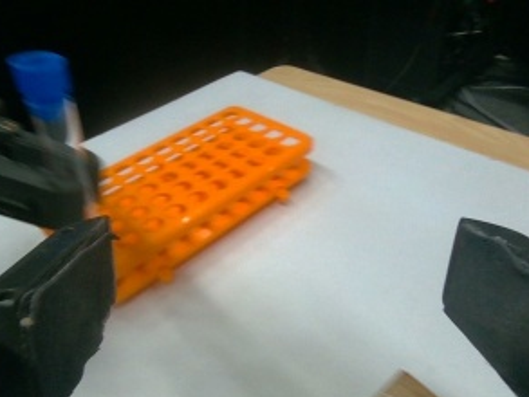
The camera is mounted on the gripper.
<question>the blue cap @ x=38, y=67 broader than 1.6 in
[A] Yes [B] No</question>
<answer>[B] No</answer>
